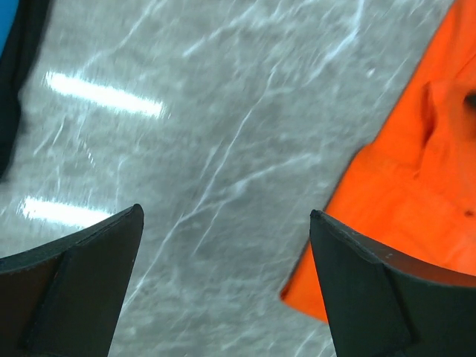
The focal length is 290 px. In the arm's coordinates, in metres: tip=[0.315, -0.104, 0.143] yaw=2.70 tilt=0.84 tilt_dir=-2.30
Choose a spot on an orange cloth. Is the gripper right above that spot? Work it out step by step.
Orange cloth: at (405, 193)
Where the gripper would land: (190, 187)
Gap right in the image ~ 0.236 m
Gap up in the image ~ -0.011 m
Image right, in the arm's axes = (cos(yaw), sin(yaw)) = (cos(2.70), sin(2.70)) = (-0.904, 0.427)
Image up, in the arm's axes = (-sin(yaw), cos(yaw)) = (-0.427, -0.904)
Move = gap right * image right + gap up * image up = 0.236 * (-0.904, 0.427) + (-0.011) * (-0.427, -0.904) = (-0.209, 0.111) m
New position = tip + move = (0.315, -0.104) + (-0.209, 0.111) = (0.106, 0.007) m
Distance to move = sqrt((-0.209)**2 + 0.111**2) = 0.237 m
Lined up (within 0.02 m)? 0.237 >= 0.02, so no
